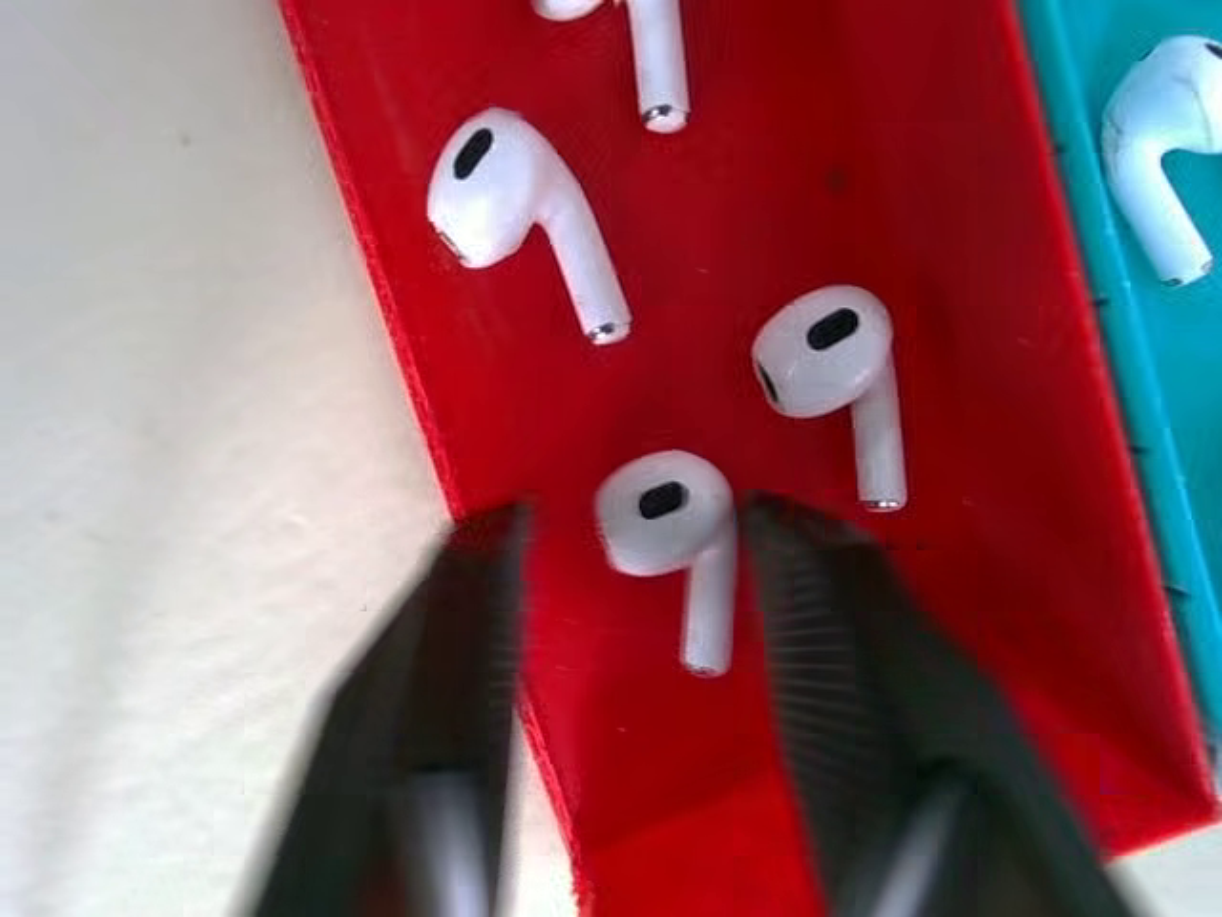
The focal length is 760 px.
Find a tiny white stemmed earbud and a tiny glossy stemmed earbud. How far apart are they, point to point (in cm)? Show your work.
Tiny white stemmed earbud: pixel (821, 352), depth ≈ 10.7 cm
Tiny glossy stemmed earbud: pixel (663, 511), depth ≈ 11.0 cm
Difference in the image plane ≈ 3.2 cm
Depth difference = 11.0 − 10.7 = 0.3 cm
Straight-line distance = √(difference in the image plane² + depth difference²) = √(3.2² + 0.3²) = 3.2 cm
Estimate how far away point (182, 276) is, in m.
0.128
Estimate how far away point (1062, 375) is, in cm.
9.2
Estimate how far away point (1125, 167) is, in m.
0.113
